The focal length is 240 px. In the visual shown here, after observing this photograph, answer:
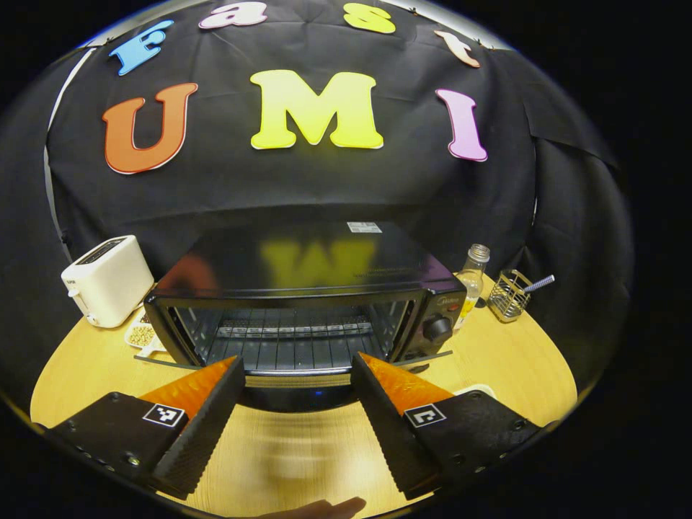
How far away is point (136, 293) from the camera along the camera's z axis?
0.349 metres

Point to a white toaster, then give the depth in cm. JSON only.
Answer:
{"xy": [108, 280], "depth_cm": 25.7}

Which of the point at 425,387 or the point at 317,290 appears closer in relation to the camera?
the point at 425,387

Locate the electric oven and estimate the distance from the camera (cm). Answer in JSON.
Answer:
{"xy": [304, 303], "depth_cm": 18.0}

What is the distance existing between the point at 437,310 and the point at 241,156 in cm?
52.6

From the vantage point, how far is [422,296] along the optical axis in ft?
0.671

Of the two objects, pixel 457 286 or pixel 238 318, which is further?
pixel 238 318

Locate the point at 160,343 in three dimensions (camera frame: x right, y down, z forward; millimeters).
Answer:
(-306, 166, 271)

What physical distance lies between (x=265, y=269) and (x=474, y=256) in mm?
301

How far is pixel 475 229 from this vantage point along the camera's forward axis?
25.76 inches

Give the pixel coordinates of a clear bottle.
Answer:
[473, 282]

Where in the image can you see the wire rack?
[290, 334]

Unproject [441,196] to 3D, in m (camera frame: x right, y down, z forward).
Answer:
(0.278, -0.199, 0.594)

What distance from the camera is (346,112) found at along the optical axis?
467 mm

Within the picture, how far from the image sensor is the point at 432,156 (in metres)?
0.538

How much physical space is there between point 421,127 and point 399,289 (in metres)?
0.546

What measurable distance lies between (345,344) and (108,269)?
0.463 m

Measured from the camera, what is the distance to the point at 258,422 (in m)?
0.207

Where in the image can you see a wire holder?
(509, 294)

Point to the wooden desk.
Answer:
(513, 360)

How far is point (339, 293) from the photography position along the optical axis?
0.186 m

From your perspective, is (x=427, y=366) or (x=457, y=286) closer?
(x=457, y=286)

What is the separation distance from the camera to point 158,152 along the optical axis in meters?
0.369
